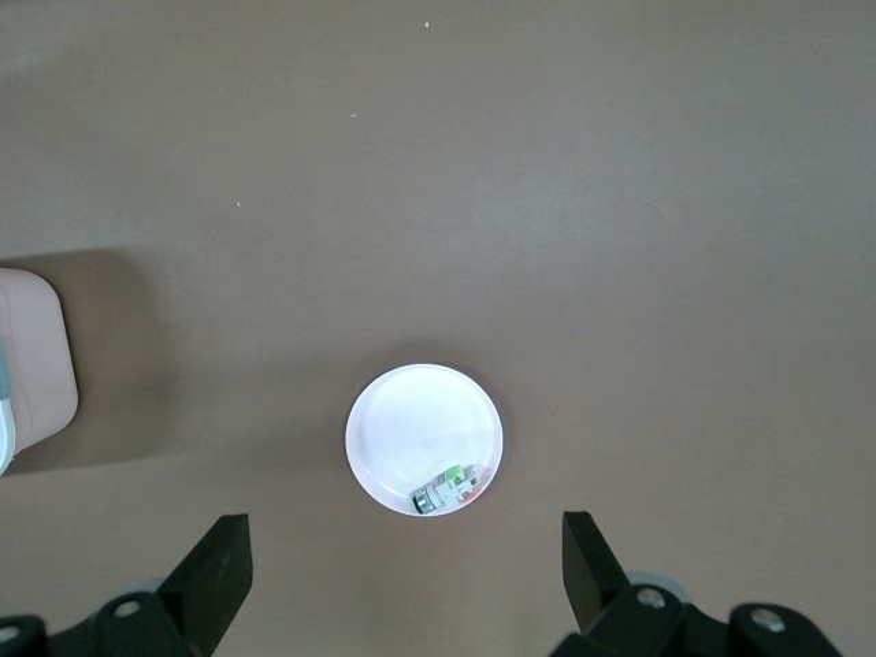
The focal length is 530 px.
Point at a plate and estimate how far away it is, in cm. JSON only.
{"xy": [424, 420], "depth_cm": 63.1}
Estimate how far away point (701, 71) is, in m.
0.587
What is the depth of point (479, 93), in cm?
59.4
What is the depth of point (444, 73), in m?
0.592
